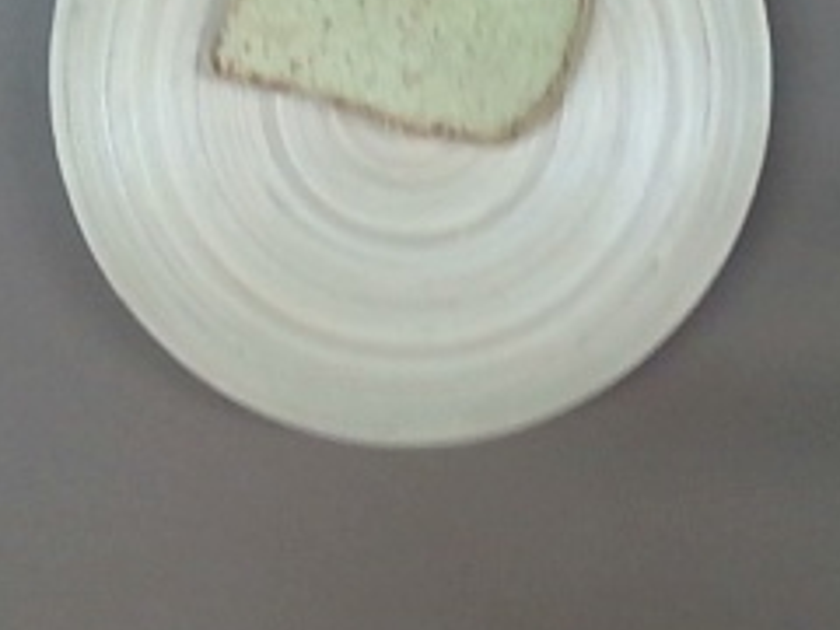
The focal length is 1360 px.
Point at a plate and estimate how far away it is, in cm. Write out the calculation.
Location: (376, 281)
Endpoints: (50, 78), (768, 78)
Span in the image = 768 - 50 = 718 px
Actual span ≈ 30.0 cm
Depth = focal length · actual span / span in the image = 1360 · 30.0 / 718 = 56.8 cm
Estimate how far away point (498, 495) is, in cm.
63.6
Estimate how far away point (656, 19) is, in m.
0.571
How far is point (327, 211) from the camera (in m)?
0.598
